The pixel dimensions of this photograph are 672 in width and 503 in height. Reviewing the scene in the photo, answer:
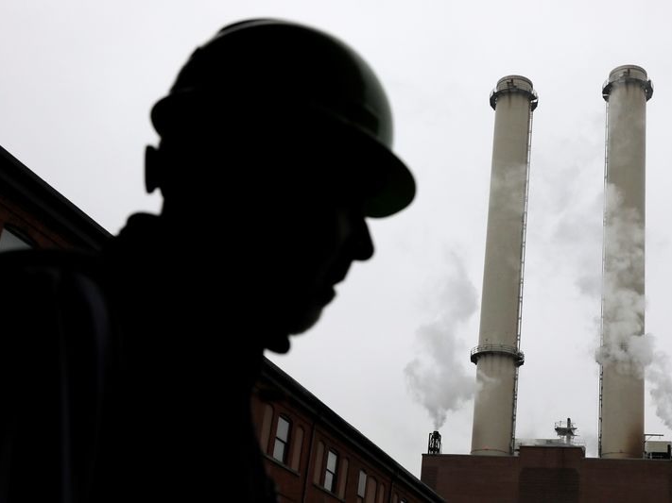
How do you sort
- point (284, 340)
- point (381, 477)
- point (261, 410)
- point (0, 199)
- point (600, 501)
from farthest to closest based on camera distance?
point (600, 501) → point (381, 477) → point (261, 410) → point (0, 199) → point (284, 340)

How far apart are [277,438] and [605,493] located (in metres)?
23.0

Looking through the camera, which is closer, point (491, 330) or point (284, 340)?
point (284, 340)

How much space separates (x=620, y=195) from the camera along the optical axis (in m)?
49.3

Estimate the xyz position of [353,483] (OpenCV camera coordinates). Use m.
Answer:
(0.73, 9.40, 34.04)

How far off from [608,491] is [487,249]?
1500 centimetres

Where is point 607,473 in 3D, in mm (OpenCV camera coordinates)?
(14226, 11649, 44214)

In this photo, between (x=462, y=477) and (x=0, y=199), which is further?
(x=462, y=477)

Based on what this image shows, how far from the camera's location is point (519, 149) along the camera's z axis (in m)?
51.4

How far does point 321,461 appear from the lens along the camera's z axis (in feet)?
104

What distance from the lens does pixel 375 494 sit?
119ft

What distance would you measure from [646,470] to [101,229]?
33.7 meters

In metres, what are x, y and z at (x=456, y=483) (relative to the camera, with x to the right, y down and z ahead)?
(6.67, 12.82, 46.42)

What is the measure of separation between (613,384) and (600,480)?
537cm

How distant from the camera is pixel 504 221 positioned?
165 ft

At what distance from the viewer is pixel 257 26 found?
1.45 meters

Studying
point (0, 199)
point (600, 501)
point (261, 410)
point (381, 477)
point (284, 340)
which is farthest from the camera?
point (600, 501)

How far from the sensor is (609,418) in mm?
45843

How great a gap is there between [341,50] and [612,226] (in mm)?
50196

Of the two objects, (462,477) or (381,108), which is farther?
(462,477)

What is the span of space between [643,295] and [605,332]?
9.71 feet

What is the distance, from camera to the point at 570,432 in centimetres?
5103

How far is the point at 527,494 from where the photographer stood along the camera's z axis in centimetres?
4513
